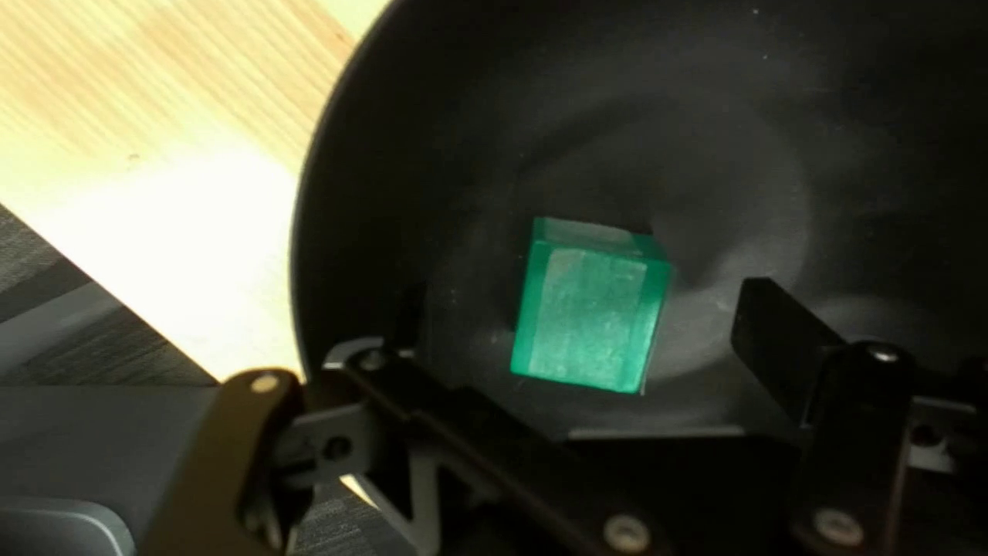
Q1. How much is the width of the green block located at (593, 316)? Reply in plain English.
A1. The real-world width of the green block located at (593, 316) is close to 3.9 cm.

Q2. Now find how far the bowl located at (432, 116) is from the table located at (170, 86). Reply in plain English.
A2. The actual distance between the table located at (170, 86) and the bowl located at (432, 116) is close to 9.9 cm.

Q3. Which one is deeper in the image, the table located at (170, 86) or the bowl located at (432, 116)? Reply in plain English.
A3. Looking at the bowl located at (432, 116) and the table located at (170, 86), the one further back is the table.

